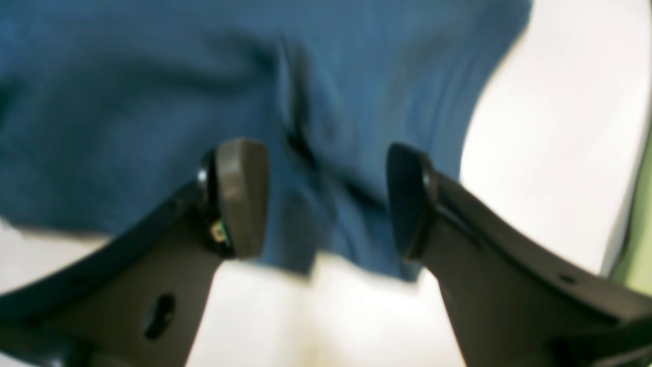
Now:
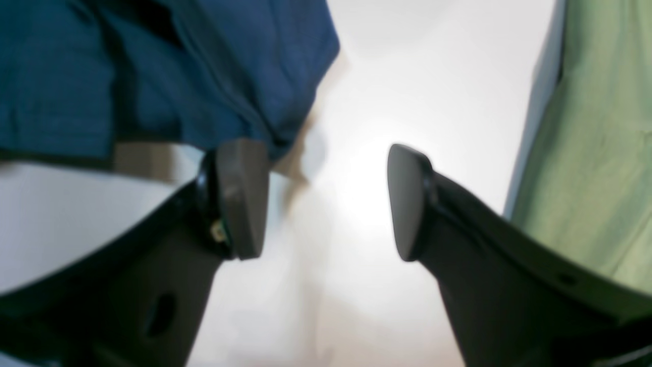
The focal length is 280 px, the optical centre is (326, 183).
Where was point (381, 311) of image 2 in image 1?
out of view
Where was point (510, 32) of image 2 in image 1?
[577, 217]
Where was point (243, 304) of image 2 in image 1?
out of view
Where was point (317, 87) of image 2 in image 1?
hidden
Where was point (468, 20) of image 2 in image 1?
[547, 207]
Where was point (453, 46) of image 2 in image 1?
[533, 225]
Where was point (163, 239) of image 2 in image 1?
on the gripper
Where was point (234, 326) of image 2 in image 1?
out of view
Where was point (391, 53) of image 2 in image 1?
hidden
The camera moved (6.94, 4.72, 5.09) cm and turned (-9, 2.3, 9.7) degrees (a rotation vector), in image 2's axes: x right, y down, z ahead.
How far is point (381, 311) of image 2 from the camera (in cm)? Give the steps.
In image 1: out of view, so can't triangulate
Depth ≈ 17.2 cm
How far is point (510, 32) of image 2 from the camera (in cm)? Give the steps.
In image 1: (577, 217)
Lens distortion: small
With the camera's turn undone = (577, 217) rotated by (9, -2.3, -9.7) degrees = (557, 132)
Disparity in y = 132 - 32 = 100 px
Pixels from centre = 132 - 183 = -51 px
Depth = (focal length · move down - pixels from centre · move ahead) / disparity = (280 · 4.72 - (-51) · 5.09) / 100 = (1321.6 - (-259.59)) / 100 = 1581.19 / 100 = 15.8 cm
